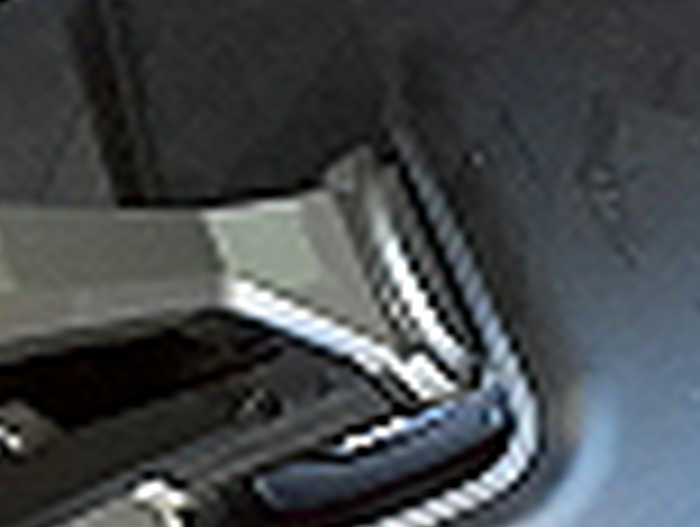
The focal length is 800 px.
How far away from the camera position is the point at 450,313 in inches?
14.09

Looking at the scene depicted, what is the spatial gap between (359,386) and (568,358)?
122mm

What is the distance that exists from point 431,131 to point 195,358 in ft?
0.646

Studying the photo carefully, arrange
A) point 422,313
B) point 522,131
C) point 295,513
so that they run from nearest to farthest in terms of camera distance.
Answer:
point 422,313 → point 522,131 → point 295,513

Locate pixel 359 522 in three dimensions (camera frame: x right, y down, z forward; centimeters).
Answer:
(0.5, 13.5, 41.1)

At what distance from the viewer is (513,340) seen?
1.297ft

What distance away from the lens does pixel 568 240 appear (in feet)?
1.274

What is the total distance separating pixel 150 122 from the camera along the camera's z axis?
542mm

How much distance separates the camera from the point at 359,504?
442 mm

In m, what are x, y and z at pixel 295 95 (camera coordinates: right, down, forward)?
(-0.032, -0.103, 0.492)

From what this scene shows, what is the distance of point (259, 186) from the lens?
0.493 meters

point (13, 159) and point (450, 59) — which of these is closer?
point (450, 59)

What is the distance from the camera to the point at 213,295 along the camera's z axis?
26.2 cm

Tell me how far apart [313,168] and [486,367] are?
6.65 inches

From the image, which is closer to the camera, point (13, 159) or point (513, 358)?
point (513, 358)

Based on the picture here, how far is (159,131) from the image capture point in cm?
53.7

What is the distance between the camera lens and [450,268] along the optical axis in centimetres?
37.8

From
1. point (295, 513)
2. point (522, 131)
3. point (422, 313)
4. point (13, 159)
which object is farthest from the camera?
point (13, 159)

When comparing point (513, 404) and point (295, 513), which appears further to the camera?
point (295, 513)

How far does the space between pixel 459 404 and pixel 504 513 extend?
0.235 ft

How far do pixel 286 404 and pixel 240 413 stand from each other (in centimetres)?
2.7

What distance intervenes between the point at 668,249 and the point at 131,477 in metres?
0.269

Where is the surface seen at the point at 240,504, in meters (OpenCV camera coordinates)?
(-0.063, 0.143, 0.473)
